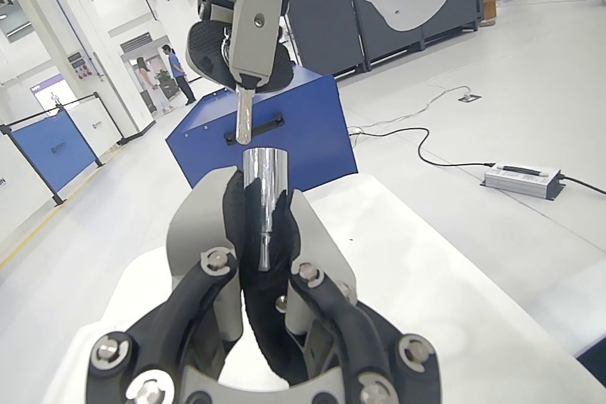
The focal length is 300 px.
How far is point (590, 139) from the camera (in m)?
1.355
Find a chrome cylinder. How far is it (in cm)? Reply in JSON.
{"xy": [265, 165], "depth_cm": 12.8}
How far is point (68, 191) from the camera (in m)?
4.330
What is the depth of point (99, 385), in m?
0.064
